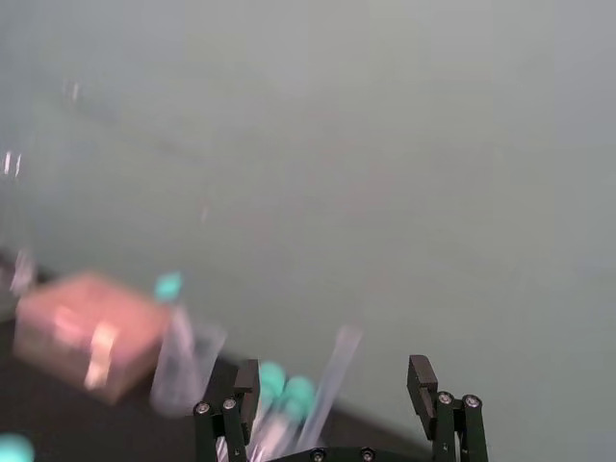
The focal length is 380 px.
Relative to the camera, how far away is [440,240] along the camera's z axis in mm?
630

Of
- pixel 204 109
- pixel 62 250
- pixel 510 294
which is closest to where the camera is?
pixel 510 294

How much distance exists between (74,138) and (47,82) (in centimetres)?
11.4

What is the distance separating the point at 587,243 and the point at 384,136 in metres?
0.355

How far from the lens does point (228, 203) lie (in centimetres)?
70.7

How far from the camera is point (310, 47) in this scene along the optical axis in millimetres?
608

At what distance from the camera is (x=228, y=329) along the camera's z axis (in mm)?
771

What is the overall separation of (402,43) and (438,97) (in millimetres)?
98

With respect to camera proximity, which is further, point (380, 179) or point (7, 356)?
point (380, 179)

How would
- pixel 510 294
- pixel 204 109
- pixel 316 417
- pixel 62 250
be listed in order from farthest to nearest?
pixel 62 250 > pixel 204 109 > pixel 510 294 > pixel 316 417

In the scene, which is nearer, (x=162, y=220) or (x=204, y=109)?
(x=204, y=109)

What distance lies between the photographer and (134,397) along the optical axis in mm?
372

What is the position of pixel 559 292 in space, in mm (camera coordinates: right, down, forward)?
(399, 89, 604)

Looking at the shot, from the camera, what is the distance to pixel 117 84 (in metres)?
0.700

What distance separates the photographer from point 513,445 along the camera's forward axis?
680mm

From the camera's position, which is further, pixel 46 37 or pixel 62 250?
pixel 62 250

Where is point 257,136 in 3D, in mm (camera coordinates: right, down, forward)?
(-95, -177, 663)

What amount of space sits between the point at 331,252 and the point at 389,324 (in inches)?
6.61

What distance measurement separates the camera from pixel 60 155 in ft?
2.520

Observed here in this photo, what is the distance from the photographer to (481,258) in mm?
620

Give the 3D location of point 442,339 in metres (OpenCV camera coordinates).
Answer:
(0.231, 0.181, 0.668)

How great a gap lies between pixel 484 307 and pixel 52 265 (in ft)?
2.964

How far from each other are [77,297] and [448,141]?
21.46 inches
